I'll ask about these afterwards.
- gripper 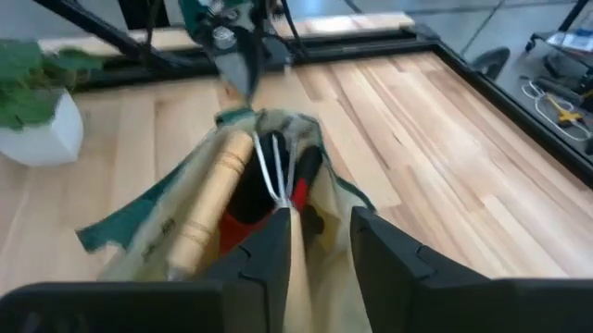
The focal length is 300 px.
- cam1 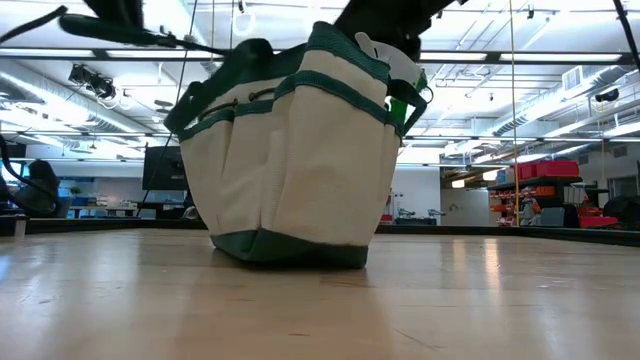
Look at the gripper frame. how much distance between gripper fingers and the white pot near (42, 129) about 33.9 cm
